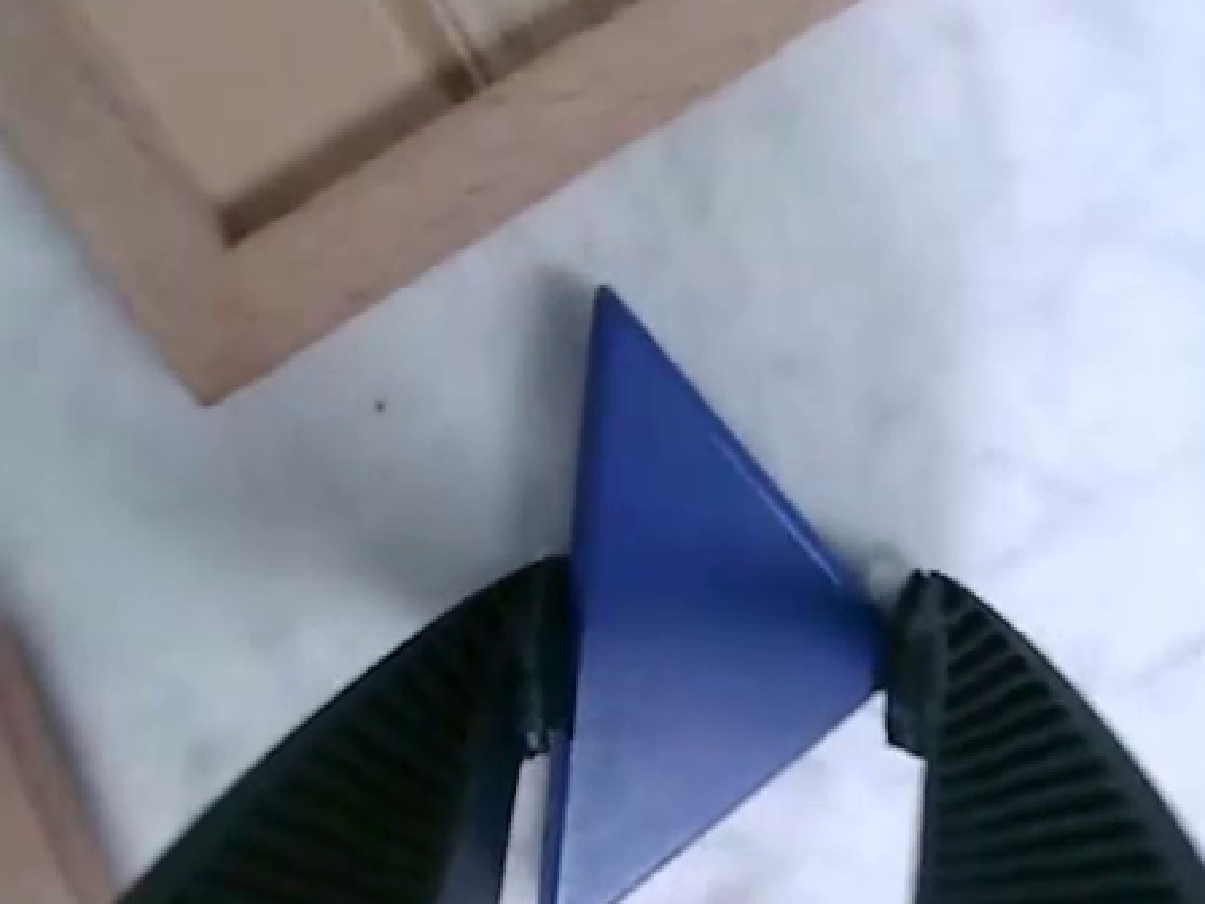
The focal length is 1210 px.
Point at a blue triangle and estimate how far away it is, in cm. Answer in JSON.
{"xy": [727, 638], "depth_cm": 11.7}
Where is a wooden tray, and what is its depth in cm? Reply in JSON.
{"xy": [291, 25], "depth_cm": 10.5}
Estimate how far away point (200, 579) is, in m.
0.12
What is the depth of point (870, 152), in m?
0.11
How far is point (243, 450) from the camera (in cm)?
11.5
